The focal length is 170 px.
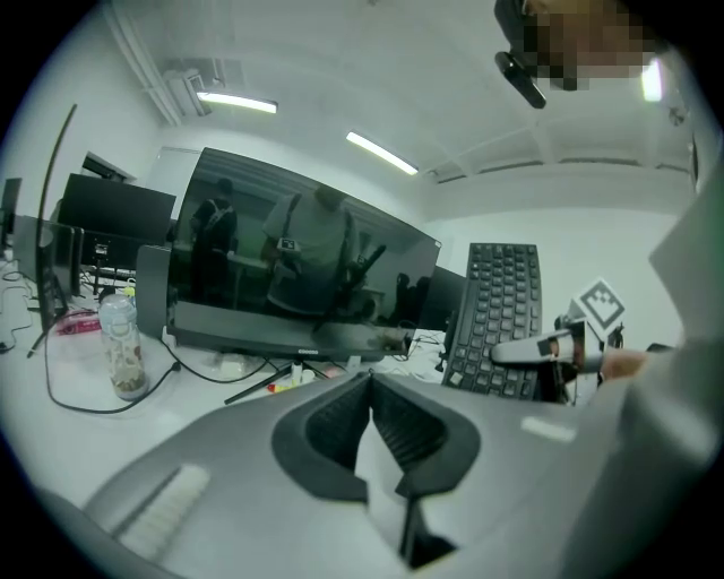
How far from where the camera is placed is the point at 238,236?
258 millimetres

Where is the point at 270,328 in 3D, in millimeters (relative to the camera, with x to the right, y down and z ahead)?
(-192, 82, 316)

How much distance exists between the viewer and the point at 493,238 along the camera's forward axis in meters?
2.18

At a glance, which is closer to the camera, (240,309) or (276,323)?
(240,309)

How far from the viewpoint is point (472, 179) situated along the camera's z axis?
264.6 centimetres

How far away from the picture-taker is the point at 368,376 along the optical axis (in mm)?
104

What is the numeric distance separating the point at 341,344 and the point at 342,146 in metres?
3.34

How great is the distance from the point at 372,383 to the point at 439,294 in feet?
3.07

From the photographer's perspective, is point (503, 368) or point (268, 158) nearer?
point (503, 368)

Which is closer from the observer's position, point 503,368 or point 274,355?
point 503,368

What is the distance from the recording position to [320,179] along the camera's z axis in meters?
2.47

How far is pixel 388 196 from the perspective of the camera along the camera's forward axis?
3.03m

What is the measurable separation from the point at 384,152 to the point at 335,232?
99.29 inches

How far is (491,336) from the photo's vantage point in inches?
8.01

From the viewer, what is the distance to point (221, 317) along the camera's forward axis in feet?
0.88

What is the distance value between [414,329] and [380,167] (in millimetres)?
3364

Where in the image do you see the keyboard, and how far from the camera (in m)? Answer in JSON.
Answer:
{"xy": [500, 318], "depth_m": 0.208}

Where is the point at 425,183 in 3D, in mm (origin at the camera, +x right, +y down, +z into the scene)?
(1334, -2329, 3332)
